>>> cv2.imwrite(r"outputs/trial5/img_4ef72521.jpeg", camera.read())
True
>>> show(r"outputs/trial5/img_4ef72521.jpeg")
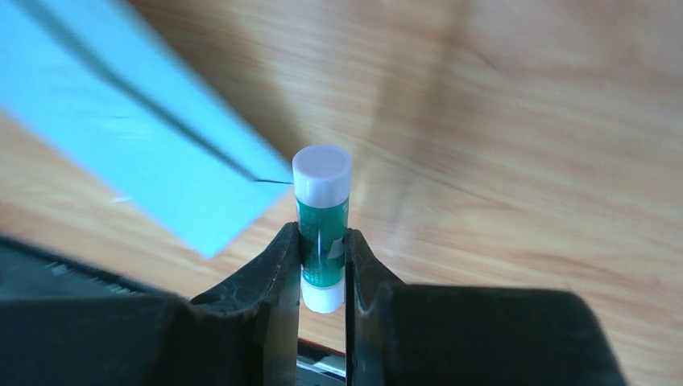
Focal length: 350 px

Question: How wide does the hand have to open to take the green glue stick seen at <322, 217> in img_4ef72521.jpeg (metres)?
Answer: 0.017

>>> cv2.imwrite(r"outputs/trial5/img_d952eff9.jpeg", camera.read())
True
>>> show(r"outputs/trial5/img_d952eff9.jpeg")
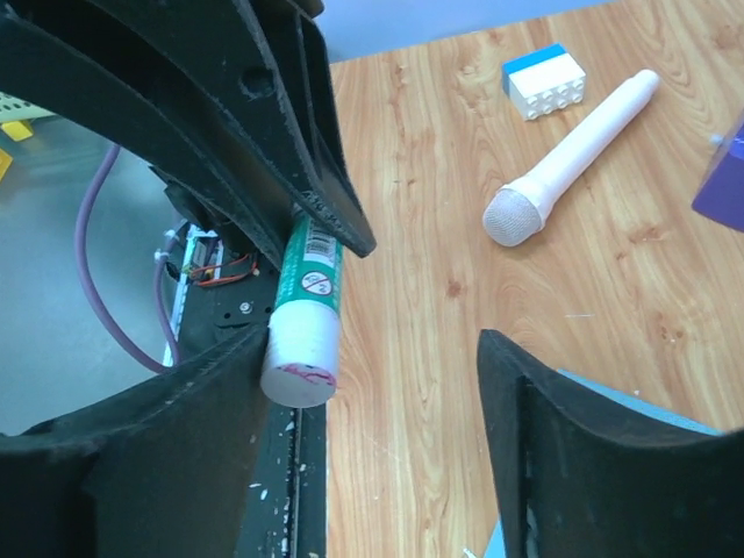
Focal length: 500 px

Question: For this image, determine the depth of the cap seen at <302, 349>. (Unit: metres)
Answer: 0.126

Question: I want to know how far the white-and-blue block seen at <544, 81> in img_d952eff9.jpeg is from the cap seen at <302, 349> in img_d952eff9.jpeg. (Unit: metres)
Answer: 0.457

